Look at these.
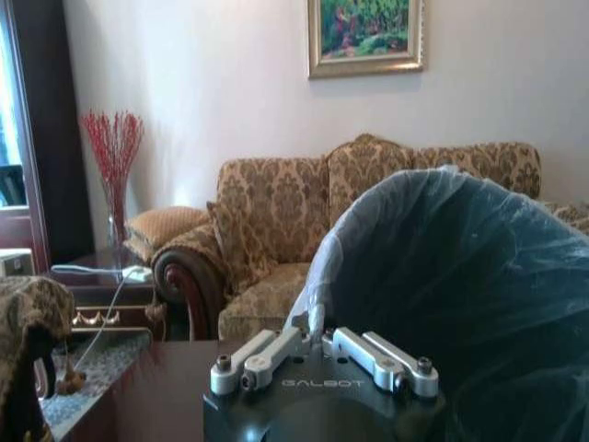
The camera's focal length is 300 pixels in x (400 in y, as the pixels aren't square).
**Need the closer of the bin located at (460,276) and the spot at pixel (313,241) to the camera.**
bin located at (460,276)

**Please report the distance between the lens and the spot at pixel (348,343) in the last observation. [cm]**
19

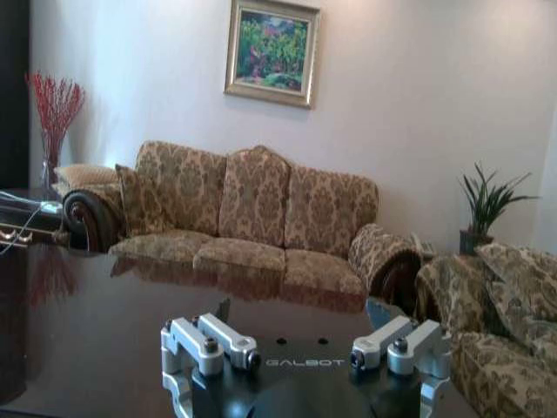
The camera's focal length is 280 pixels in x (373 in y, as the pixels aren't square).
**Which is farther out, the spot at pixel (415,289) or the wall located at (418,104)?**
wall located at (418,104)

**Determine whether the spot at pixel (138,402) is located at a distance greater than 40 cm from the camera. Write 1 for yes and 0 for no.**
1

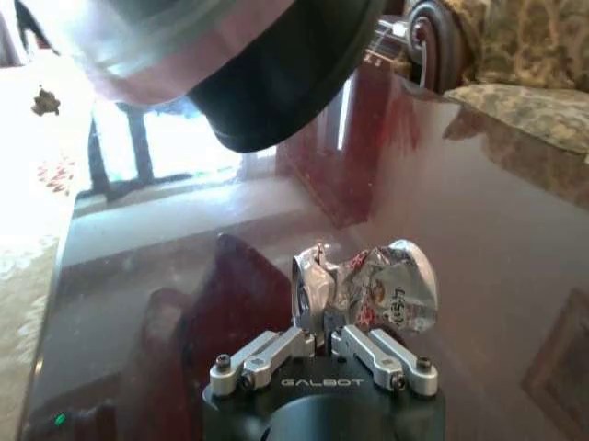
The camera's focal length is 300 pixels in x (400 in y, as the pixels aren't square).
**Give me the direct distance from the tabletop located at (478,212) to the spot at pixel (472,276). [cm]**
14

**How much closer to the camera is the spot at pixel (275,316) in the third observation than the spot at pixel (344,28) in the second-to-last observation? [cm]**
228

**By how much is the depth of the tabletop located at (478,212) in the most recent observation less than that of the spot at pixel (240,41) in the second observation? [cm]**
212

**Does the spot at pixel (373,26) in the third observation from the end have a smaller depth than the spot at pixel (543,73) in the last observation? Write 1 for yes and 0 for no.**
0

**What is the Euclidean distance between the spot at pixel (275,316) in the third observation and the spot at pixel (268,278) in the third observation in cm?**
4

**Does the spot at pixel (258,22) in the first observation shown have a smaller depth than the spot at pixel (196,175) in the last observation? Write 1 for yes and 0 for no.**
0

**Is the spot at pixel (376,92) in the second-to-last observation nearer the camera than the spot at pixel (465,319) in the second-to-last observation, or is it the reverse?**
spot at pixel (465,319) in the second-to-last observation

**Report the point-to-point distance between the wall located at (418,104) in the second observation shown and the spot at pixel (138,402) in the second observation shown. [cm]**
274

